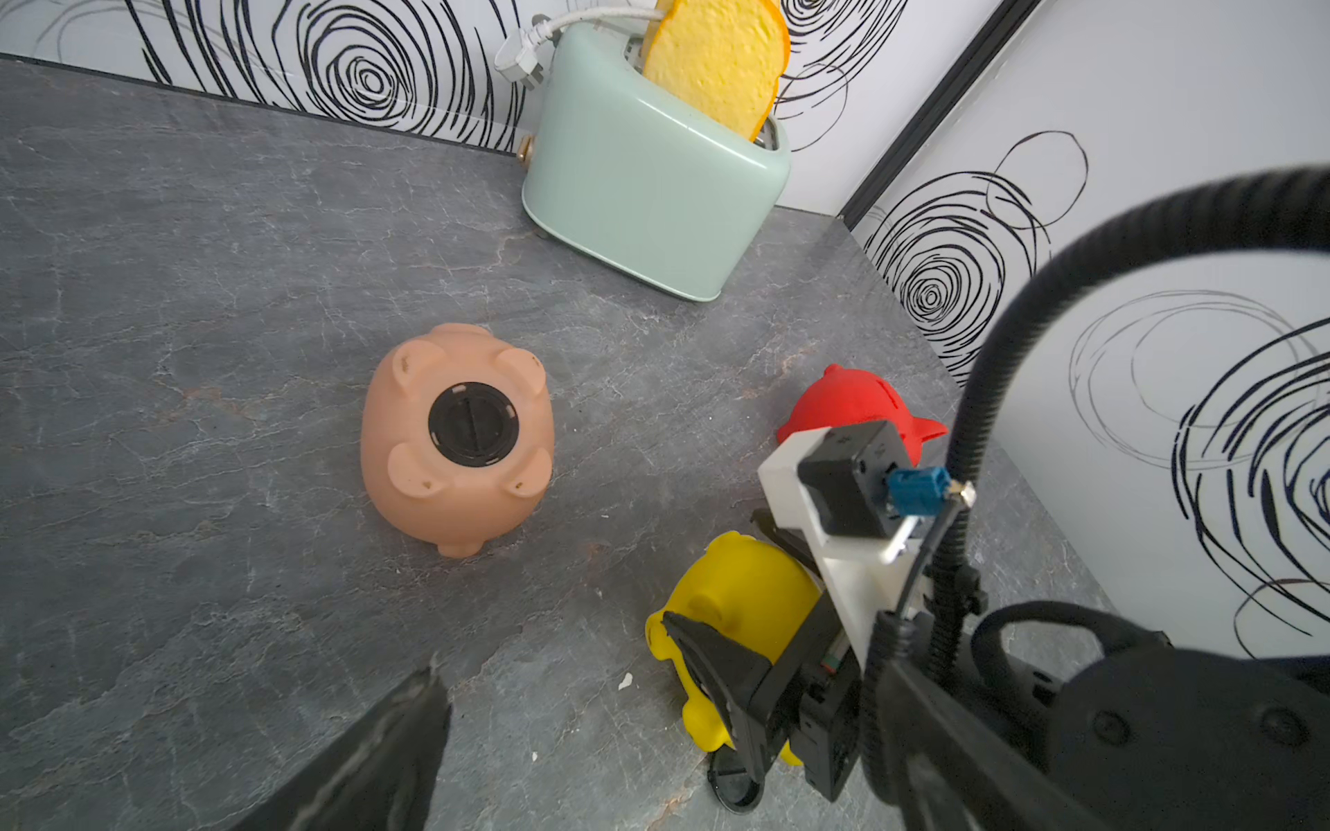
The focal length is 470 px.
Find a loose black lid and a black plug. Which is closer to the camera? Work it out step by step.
Loose black lid: pixel (733, 784), depth ≈ 29.0 cm
Black plug: pixel (472, 424), depth ≈ 24.2 cm
Compare the depths: 24.2 < 29.0
Answer: black plug
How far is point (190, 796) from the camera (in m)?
0.20
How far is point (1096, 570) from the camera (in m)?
0.62
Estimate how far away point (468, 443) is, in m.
0.24
